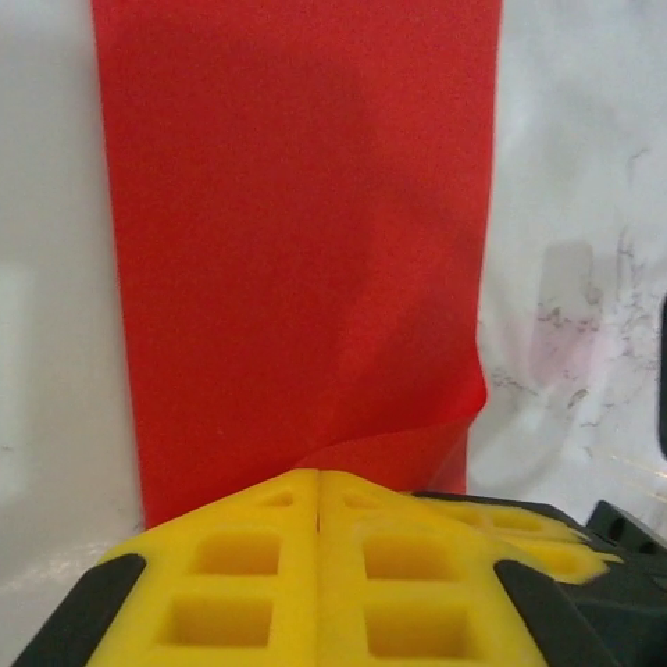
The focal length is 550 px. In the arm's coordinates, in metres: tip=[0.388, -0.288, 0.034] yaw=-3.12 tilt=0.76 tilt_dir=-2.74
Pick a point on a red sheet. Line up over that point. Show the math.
Red sheet: at (298, 145)
Spot straight below the gripper: (257, 461)
Error right in the picture ≈ 0.011 m
Error up in the picture ≈ 0.061 m
Picture right, in the arm's axes = (cos(yaw), sin(yaw)) = (cos(-3.12), sin(-3.12)) = (-1.000, -0.022)
Picture up, in the arm's axes = (-sin(yaw), cos(yaw)) = (0.022, -1.000)
Move = error right × picture right + error up × picture up = 0.011 × (-1.000, -0.022) + 0.061 × (0.022, -1.000) = (-0.010, -0.061) m
New position = tip + move = (0.388, -0.288) + (-0.010, -0.061) = (0.378, -0.349) m
Distance to move = √((-0.010)² + (-0.061)²) = 0.062 m
Lined up before moving (within 0.02 m)? 0.062 ≥ 0.02, so no
